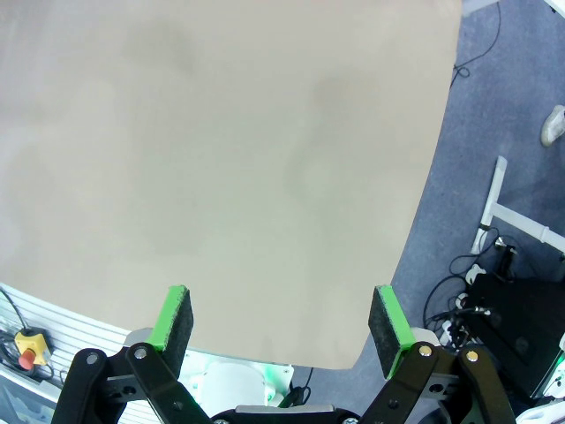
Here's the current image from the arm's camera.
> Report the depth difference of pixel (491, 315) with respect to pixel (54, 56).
~903 mm
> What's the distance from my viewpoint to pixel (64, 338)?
~619 mm
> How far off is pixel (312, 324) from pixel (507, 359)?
~1164 mm
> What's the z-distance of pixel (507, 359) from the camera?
~1039 mm
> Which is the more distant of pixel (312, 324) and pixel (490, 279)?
pixel (490, 279)
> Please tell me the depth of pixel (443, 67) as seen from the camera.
~360 mm
